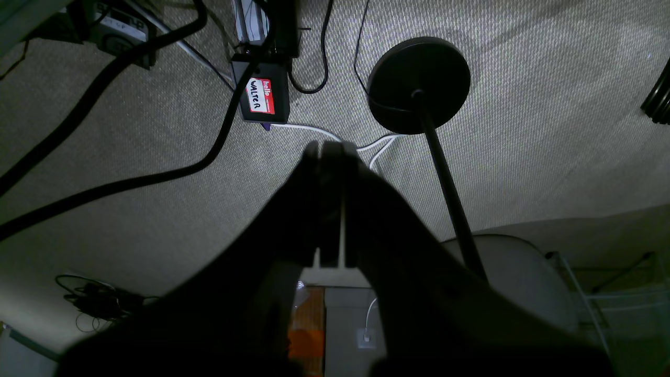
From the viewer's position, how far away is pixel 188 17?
1.569 ft

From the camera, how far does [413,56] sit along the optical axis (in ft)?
1.689

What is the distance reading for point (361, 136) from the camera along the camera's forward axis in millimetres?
654

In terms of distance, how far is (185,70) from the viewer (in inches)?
20.81

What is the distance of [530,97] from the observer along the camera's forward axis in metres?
0.577

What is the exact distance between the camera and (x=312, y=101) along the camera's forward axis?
590 millimetres

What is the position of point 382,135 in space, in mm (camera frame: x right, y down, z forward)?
(105, -120, 652)

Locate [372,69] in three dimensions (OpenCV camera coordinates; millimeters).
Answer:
(68, -224, 540)

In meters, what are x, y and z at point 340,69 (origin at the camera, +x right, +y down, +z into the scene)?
(0.008, -0.226, 0.542)

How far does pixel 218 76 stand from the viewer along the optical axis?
1.762ft

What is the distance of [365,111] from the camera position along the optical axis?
0.607 metres

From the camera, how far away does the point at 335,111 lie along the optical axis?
0.606 m
